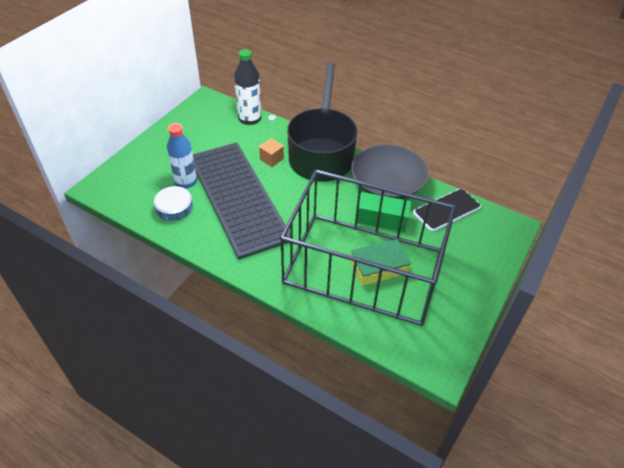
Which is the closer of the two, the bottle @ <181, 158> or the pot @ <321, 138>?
bottle
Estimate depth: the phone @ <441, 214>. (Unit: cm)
132
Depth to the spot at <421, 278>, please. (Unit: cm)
102
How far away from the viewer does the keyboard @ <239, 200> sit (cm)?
132
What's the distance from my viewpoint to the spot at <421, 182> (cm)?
135
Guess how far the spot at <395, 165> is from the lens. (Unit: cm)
142
